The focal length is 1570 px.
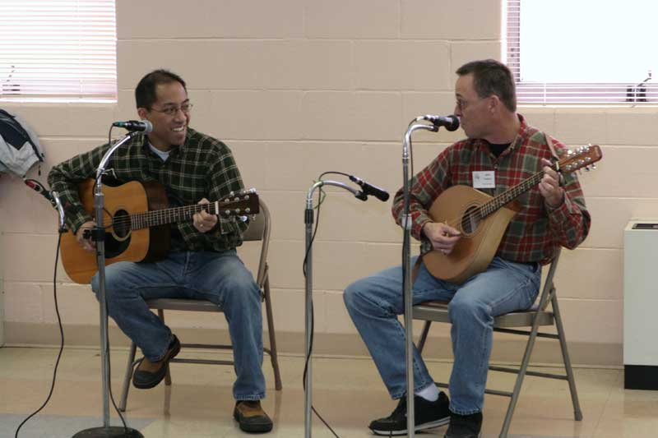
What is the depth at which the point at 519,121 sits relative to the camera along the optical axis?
5.29 metres

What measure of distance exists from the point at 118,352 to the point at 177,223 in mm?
1694

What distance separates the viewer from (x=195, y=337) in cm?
714

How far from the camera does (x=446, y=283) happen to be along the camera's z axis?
5.27 meters

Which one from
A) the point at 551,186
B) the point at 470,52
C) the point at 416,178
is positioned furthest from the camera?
the point at 470,52

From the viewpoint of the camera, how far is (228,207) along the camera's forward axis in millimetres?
5125

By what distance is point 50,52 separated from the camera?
7317 mm

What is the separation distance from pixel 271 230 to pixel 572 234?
230 centimetres

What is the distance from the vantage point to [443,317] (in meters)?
5.01

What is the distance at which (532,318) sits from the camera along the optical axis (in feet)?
16.8

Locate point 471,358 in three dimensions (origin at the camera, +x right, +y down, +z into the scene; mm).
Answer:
(439, 430, 4839)

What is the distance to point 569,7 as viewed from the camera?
260 inches

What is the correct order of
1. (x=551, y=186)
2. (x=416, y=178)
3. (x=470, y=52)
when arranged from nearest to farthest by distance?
(x=551, y=186) < (x=416, y=178) < (x=470, y=52)

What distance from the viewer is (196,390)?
20.2ft

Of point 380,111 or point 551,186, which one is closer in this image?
point 551,186

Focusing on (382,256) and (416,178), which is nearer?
(416,178)

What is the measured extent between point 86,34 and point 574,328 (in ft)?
8.49

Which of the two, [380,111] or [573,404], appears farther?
[380,111]

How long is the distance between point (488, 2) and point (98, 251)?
2.48m

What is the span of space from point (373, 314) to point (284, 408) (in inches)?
26.8

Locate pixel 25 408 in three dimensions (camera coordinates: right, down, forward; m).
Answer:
(-1.11, 0.69, 5.75)

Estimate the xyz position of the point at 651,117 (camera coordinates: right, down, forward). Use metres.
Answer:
(1.31, -0.42, 6.41)

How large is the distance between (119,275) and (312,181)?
1535 mm
